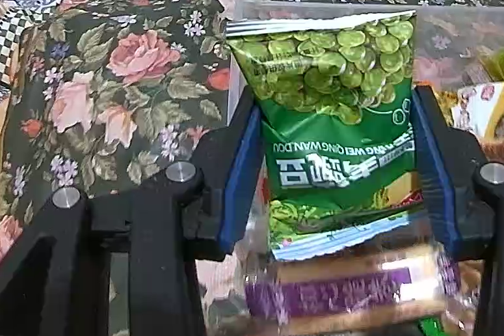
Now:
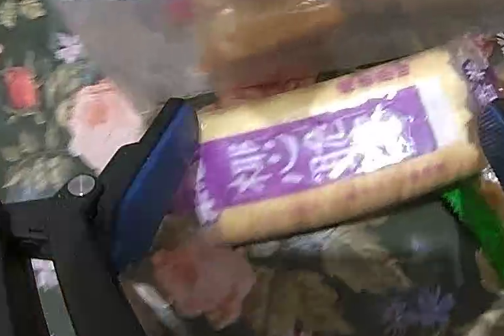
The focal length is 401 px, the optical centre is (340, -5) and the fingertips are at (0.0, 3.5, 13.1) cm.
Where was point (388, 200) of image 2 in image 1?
[384, 322]
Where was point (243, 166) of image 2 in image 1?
[306, 298]
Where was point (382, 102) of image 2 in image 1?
[388, 273]
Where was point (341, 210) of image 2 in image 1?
[357, 324]
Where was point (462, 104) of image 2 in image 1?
[433, 277]
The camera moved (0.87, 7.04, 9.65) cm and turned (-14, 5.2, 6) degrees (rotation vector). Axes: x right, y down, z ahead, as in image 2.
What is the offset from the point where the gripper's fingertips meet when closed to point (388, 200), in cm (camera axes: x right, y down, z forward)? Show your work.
Match in image 1: (384, 322)
Lens distortion: too large to triangulate
Depth by eye ~ 11.3 cm
Right of the camera ~ 1.5 cm
Down from the camera ~ 6.4 cm
Offset = (right, down, depth) - fingertips = (1.5, 6.4, 11.3) - (0.0, 3.5, 13.1) = (1.5, 2.9, -1.8) cm
Would the fingertips close on that exact spot? no
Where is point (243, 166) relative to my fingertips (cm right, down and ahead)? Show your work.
Match in image 1: (306, 298)
Lens distortion: too large to triangulate
Depth by eye ~ 11.2 cm
Right of the camera ~ -3.0 cm
Down from the camera ~ 5.2 cm
Offset = (right, down, depth) - fingertips = (-3.0, 5.2, 11.2) - (0.0, 3.5, 13.1) = (-3.0, 1.7, -1.9) cm
Would the fingertips close on that exact spot? maybe
